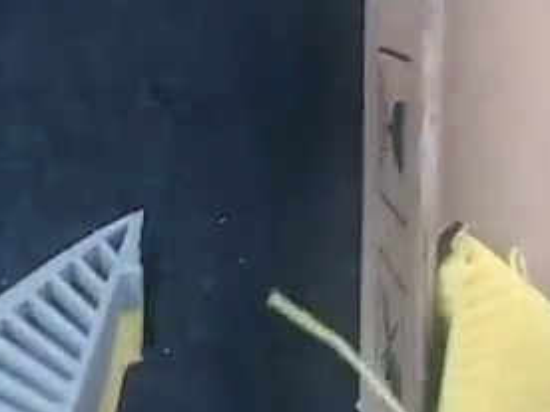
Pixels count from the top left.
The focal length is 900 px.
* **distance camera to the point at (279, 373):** 16.5 centimetres
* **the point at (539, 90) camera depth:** 15.8 centimetres
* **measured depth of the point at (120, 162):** 15.3 centimetres
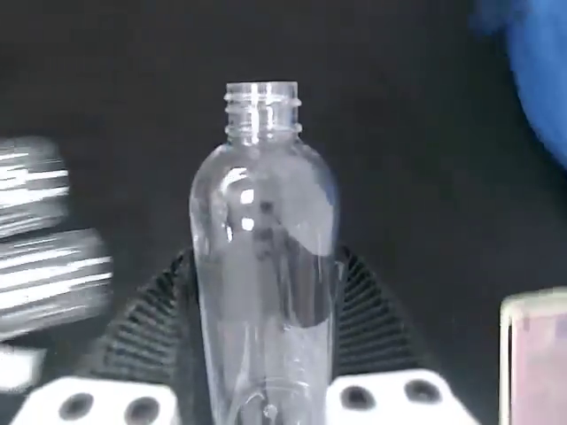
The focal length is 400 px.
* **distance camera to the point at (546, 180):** 24.4 centimetres
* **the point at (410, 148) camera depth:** 22.9 centimetres
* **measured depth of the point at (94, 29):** 19.7 centimetres
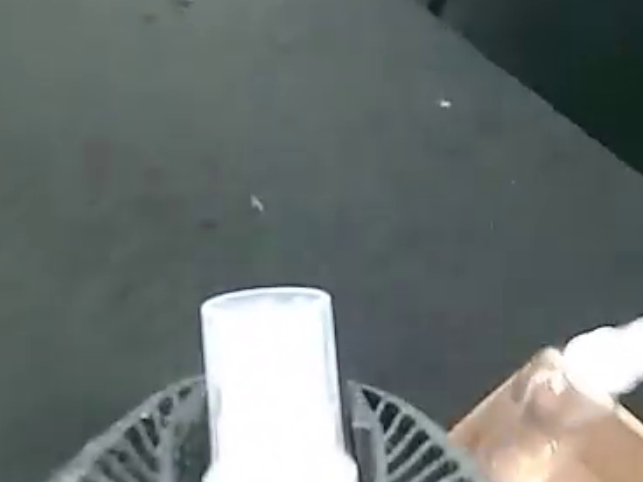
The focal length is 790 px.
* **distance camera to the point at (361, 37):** 53.6 centimetres
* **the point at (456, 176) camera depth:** 47.9 centimetres
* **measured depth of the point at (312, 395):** 12.2 centimetres
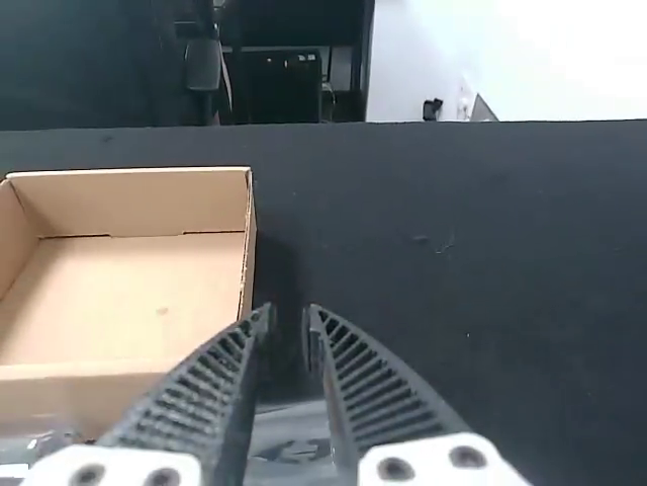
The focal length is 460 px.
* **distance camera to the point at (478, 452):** 7.8 centimetres
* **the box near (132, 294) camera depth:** 29.2 centimetres
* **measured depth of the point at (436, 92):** 165.7 centimetres
